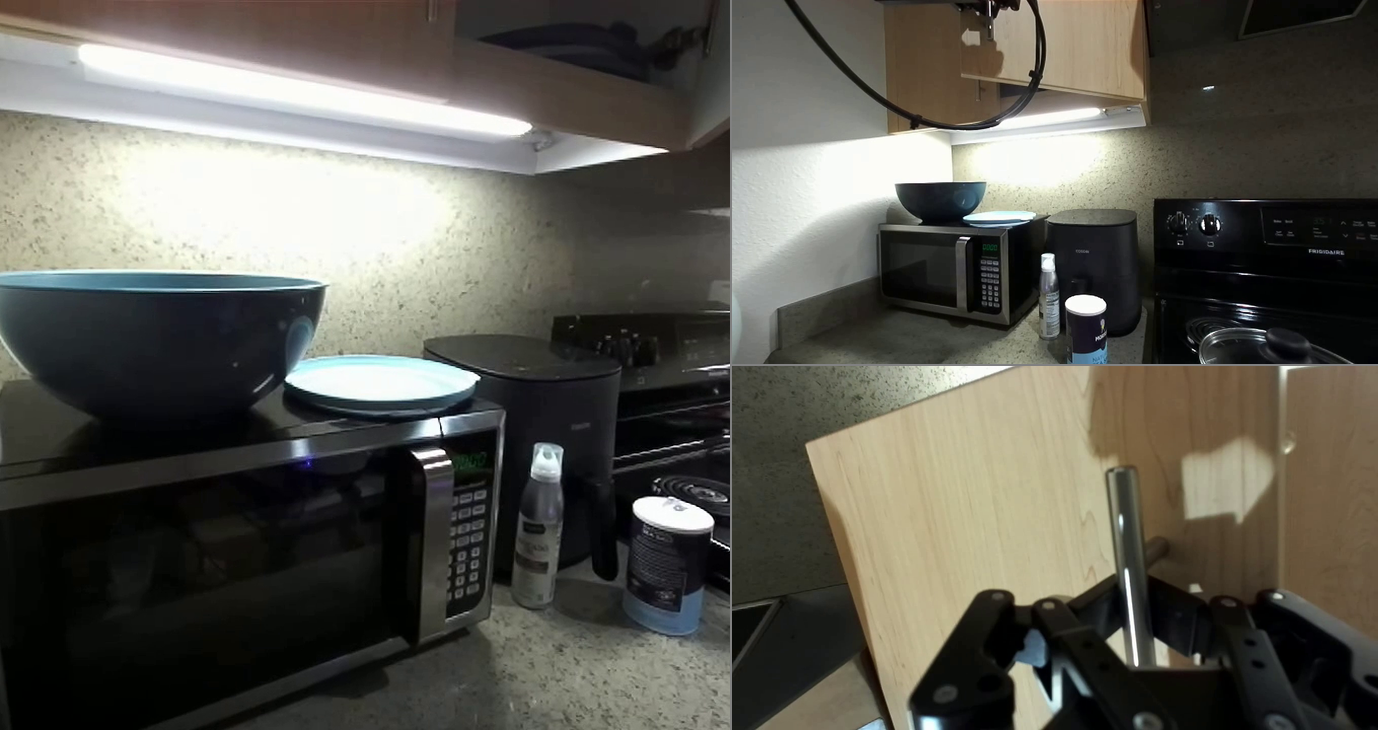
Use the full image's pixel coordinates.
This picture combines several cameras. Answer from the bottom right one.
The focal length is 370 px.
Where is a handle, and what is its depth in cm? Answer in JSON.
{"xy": [1127, 532], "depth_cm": 13.5}
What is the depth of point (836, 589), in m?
0.679
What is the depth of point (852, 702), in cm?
41.5
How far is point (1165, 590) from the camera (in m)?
0.135
